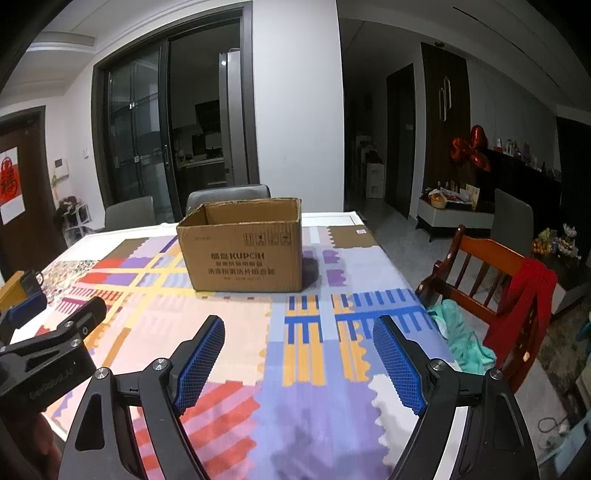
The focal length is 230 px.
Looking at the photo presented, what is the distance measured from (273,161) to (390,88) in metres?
2.630

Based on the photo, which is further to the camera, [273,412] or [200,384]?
[273,412]

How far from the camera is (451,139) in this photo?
1.905 meters

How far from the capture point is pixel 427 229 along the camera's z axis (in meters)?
2.325

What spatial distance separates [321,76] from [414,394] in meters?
1.643

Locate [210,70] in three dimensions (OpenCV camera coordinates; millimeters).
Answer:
(-1412, -2929, 2547)

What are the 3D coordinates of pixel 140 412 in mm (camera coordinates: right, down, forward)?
(-223, 223, 202)

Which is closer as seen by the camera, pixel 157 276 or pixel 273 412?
pixel 273 412

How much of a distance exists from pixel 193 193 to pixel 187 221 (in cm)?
53.9

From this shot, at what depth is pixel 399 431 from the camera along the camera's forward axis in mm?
192

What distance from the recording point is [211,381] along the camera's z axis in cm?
26.9

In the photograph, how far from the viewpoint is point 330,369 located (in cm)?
28.9

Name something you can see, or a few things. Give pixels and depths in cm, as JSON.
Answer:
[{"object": "wooden chair", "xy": [491, 292], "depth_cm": 46.0}]

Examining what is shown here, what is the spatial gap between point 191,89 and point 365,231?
12.583ft

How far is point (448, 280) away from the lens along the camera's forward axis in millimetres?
1582

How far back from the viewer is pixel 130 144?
54.84 inches

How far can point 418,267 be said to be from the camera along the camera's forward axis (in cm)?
177.7

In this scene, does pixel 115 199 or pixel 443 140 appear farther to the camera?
pixel 443 140
